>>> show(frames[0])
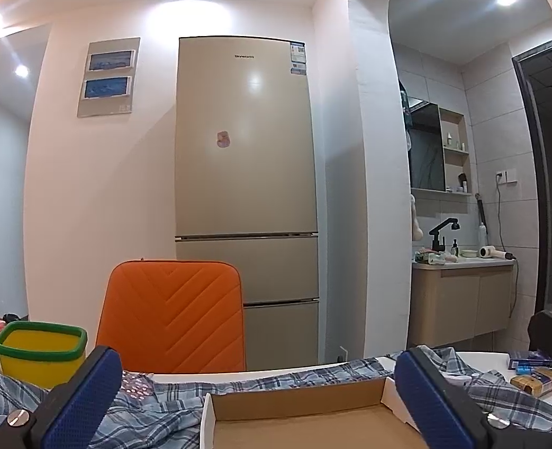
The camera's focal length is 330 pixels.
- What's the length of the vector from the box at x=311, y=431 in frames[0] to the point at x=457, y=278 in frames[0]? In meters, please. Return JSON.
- {"result_m": 1.39}
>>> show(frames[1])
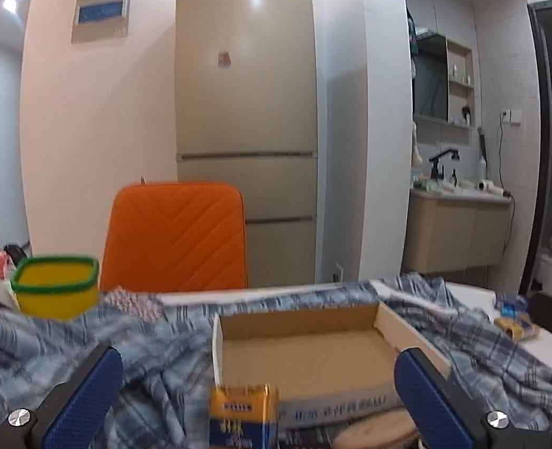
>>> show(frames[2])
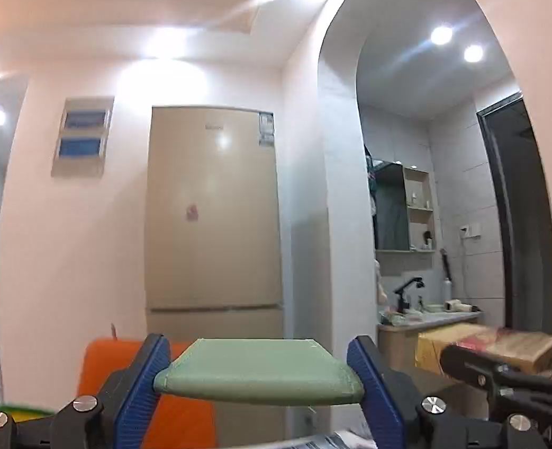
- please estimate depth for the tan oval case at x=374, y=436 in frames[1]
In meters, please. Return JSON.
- {"result_m": 0.22}
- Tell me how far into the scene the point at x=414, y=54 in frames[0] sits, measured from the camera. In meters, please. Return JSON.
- {"result_m": 2.00}
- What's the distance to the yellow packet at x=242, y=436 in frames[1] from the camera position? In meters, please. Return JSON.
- {"result_m": 0.20}
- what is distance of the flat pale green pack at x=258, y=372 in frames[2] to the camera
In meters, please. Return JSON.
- {"result_m": 0.10}
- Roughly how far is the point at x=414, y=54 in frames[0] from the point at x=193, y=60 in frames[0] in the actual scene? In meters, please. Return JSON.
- {"result_m": 1.72}
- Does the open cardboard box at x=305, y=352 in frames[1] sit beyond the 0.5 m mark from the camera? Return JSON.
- {"result": false}
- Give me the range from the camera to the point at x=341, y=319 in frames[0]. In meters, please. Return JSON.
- {"result_m": 1.56}
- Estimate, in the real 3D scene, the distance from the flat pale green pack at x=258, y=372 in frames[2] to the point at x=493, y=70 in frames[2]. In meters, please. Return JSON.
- {"result_m": 2.44}
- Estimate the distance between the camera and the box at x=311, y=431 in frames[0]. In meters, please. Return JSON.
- {"result_m": 0.32}
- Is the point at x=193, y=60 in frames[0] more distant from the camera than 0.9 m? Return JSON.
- {"result": true}
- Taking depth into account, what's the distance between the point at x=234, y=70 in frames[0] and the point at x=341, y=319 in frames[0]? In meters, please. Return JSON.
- {"result_m": 1.24}
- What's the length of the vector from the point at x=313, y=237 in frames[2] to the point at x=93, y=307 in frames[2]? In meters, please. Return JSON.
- {"result_m": 1.17}
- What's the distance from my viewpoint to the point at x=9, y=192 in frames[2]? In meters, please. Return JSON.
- {"result_m": 1.36}
